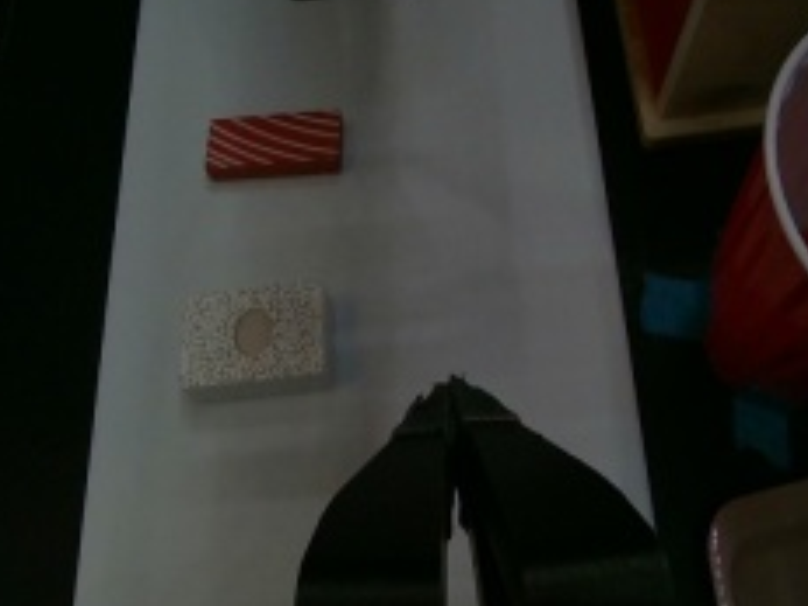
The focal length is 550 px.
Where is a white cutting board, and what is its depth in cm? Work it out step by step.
Location: (466, 229)
Endpoints: (102, 375), (618, 299)
Size in pixels = √((618 − 102)² + (375 − 299)²) = 522 px
Physical size ≈ 26.1 cm
Distance = focal length × physical size / size in pixels = 550 × 26.1 / 522 = 27.5 cm
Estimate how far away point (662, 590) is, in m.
0.072
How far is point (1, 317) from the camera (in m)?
0.289
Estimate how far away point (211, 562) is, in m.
0.248
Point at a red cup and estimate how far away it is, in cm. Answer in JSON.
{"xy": [792, 274], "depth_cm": 17.4}
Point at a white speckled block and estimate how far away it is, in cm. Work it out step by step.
Location: (260, 341)
Endpoints: (183, 347), (322, 335)
Size in pixels = √((322 − 183)² + (347 − 335)²) = 140 px
Physical size ≈ 6.6 cm
Distance = focal length × physical size / size in pixels = 550 × 6.6 / 140 = 25.9 cm
